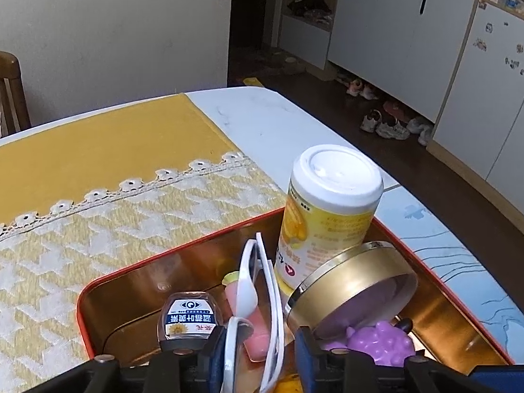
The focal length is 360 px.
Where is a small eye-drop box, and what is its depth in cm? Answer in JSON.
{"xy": [189, 313], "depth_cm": 20.6}
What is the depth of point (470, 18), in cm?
127.8
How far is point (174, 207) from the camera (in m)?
0.302
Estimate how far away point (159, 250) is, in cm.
27.0
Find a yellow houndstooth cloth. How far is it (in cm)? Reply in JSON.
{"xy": [4, 266], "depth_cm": 24.1}
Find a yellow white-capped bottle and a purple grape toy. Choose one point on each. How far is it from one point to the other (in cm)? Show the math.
Yellow white-capped bottle: pixel (327, 218), depth ≈ 16.1 cm
Purple grape toy: pixel (380, 342), depth ≈ 17.3 cm
Gap across the image ≈ 6.9 cm
Depth gap = 17.3 - 16.1 = 1.2 cm
Total distance = √(gap across the image² + depth gap²) = √(6.9² + 1.2²) = 7.0 cm
